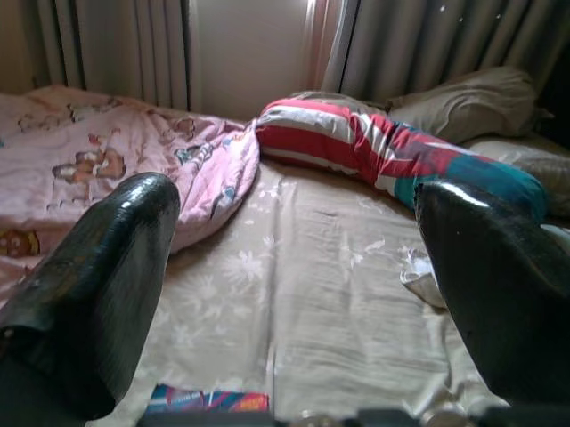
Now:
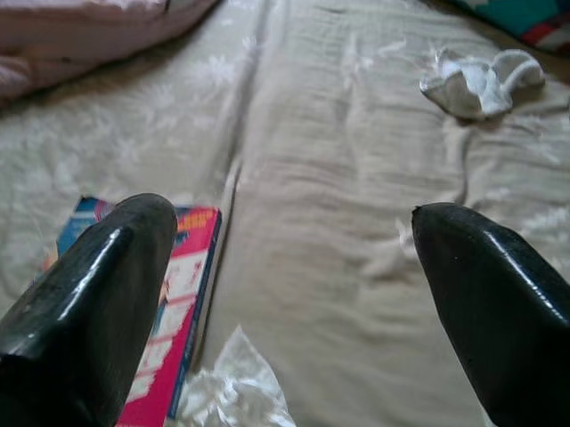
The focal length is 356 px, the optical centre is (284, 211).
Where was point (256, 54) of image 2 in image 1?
[275, 250]
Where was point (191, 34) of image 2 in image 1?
[222, 231]
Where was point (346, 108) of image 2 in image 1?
[348, 297]
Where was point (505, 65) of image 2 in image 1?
hidden
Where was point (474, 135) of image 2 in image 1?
[447, 321]
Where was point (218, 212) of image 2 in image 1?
[267, 398]
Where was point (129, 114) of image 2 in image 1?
[181, 303]
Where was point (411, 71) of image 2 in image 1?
[391, 266]
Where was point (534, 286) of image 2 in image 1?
out of view
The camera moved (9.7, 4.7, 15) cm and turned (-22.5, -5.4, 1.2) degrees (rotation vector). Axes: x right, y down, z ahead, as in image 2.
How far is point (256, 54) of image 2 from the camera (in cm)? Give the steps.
Same point in image 1: (275, 250)
Lens distortion: small
Without the rotation = (275, 250) rotated by (22.5, 5.4, -1.2) degrees = (309, 107)
Disparity in x = 309 - 256 = 53 px
Pixels from centre = 309 - 284 = 25 px
Depth = (focal length · move right - pixels from centre · move ahead) / disparity = (356 · 9.7 - 25 · 15) / 53 = (3453.2 - 375) / 53 = 3078.2 / 53 = 58.1 cm
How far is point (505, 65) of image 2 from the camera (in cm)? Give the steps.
Same point in image 1: hidden, so can't triangulate
Depth by eye ≈ 56.1 cm
